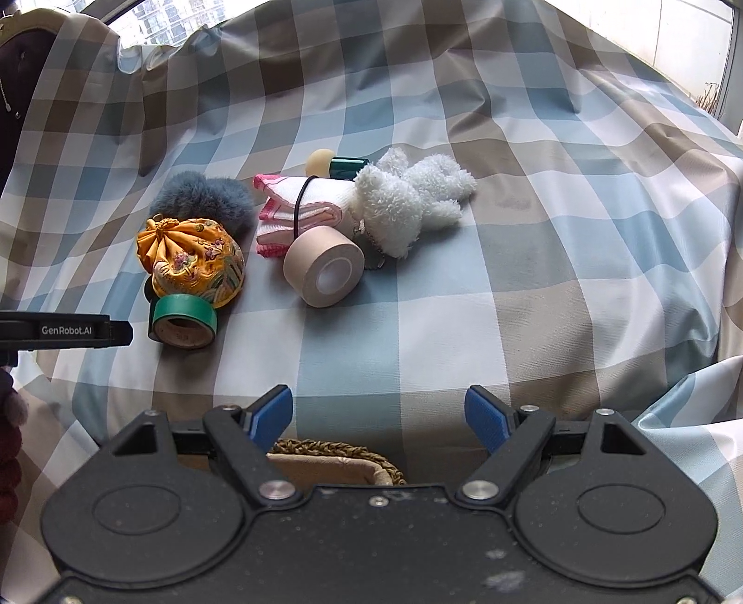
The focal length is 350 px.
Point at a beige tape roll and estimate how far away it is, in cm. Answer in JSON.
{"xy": [323, 265], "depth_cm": 20.6}
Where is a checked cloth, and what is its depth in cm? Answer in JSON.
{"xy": [586, 282], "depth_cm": 20.7}
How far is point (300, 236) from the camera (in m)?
0.210
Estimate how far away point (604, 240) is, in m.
0.227
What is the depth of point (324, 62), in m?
0.405
